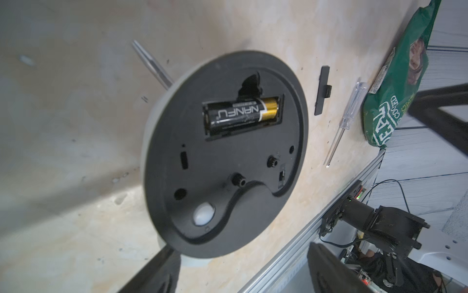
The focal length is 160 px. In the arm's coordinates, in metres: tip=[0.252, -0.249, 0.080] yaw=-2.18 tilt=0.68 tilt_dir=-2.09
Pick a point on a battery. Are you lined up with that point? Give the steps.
Battery: at (241, 116)
Where the gripper would land, going straight down: (230, 236)
Gap right in the picture ≈ 0.011 m
Gap up in the picture ≈ 0.067 m
Picture right, in the arm's axes = (cos(yaw), sin(yaw)) = (cos(-2.18), sin(-2.18)) = (-0.572, -0.820)
Picture up, in the arm's axes = (-sin(yaw), cos(yaw)) = (0.820, -0.572)
Move = gap right · picture right + gap up · picture up = 0.011 · (-0.572, -0.820) + 0.067 · (0.820, -0.572) = (0.049, -0.047) m
Target = tip + move = (0.252, -0.249) + (0.049, -0.047) = (0.301, -0.296) m
Length of the move = √(0.049² + (-0.047)²) = 0.068 m
Lined up (within 0.02 m)? 0.068 ≥ 0.02, so no
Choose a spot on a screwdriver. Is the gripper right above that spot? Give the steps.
Screwdriver: at (351, 112)
Where the gripper would land, going straight down: (230, 236)
Gap right in the picture ≈ 0.278 m
Gap up in the picture ≈ 0.034 m
Picture right, in the arm's axes = (cos(yaw), sin(yaw)) = (cos(-2.18), sin(-2.18)) = (-0.572, -0.820)
Picture up, in the arm's axes = (-sin(yaw), cos(yaw)) = (0.820, -0.572)
Move = gap right · picture right + gap up · picture up = 0.278 · (-0.572, -0.820) + 0.034 · (0.820, -0.572) = (-0.131, -0.247) m
Target = tip + move = (0.252, -0.249) + (-0.131, -0.247) = (0.121, -0.496) m
Length of the move = √((-0.131)² + (-0.247)²) = 0.280 m
Lined up (within 0.02 m)? 0.280 ≥ 0.02, so no
